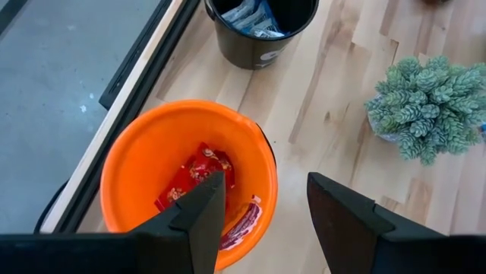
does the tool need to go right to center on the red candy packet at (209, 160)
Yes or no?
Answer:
No.
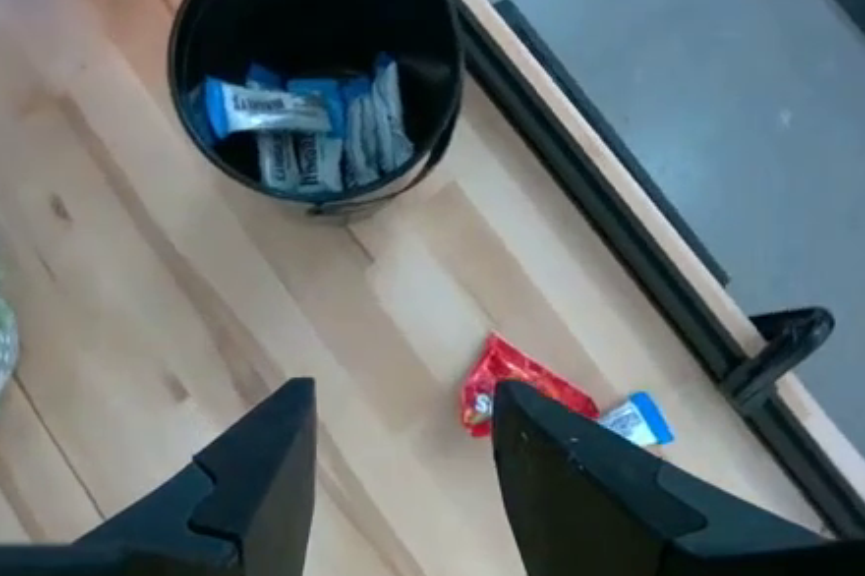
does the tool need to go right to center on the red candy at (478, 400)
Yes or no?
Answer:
Yes.
